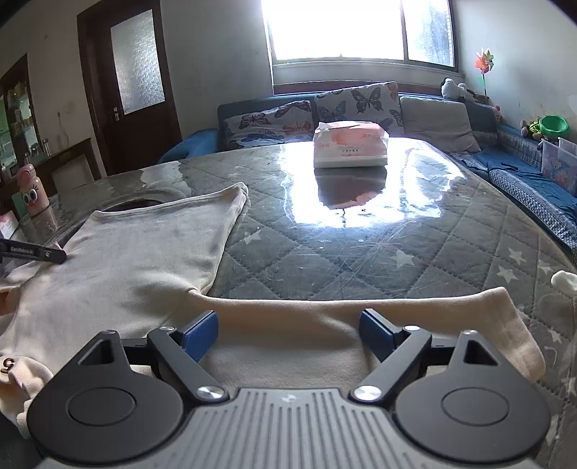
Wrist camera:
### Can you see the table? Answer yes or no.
Yes

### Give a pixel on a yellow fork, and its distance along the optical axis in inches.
Not in frame

